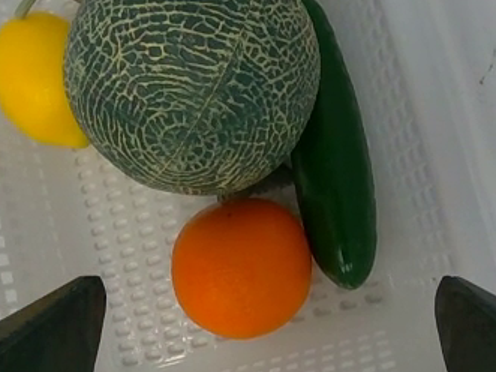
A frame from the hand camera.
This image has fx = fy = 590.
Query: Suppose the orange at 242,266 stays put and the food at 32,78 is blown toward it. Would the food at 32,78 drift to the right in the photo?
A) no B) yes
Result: B
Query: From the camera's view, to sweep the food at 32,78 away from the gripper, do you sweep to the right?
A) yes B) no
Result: B
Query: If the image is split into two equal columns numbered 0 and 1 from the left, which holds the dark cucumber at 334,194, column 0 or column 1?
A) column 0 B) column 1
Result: B
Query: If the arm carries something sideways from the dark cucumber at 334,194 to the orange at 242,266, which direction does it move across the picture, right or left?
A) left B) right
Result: A
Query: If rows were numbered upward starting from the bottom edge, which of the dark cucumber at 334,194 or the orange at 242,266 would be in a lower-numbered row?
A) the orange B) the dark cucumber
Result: A
